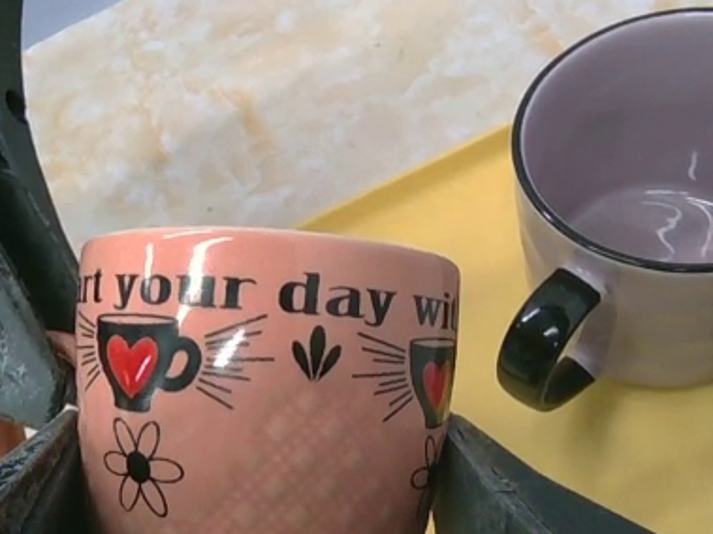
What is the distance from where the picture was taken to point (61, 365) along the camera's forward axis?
0.143 metres

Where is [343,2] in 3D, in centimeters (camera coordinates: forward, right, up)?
(40.3, -0.8, 13.9)

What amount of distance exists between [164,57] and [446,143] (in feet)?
0.584

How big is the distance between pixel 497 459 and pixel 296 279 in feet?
0.145

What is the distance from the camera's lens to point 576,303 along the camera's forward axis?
0.644 feet

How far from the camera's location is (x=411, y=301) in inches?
4.48

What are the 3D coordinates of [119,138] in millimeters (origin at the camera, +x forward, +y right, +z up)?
(391, -127, 69)

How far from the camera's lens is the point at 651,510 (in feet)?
0.780

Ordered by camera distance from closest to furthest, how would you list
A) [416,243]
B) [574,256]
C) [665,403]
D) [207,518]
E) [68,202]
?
[207,518] → [574,256] → [665,403] → [416,243] → [68,202]

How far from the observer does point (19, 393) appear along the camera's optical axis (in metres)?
0.141

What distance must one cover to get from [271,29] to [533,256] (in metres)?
0.239

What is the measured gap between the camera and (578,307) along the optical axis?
0.196 meters

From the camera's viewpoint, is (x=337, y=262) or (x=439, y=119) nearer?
(x=337, y=262)

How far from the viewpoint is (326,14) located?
1.316ft

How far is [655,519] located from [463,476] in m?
0.148

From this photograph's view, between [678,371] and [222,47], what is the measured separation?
11.25 inches

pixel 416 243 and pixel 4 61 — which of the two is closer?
pixel 4 61

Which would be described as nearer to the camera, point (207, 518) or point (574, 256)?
point (207, 518)

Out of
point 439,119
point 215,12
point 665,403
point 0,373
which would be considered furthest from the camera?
point 215,12

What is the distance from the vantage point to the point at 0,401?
0.466ft

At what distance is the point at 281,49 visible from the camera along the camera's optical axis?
39.5 centimetres

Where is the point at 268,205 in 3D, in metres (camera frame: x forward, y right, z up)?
(0.342, -0.041, 0.028)

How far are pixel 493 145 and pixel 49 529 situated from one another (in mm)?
261
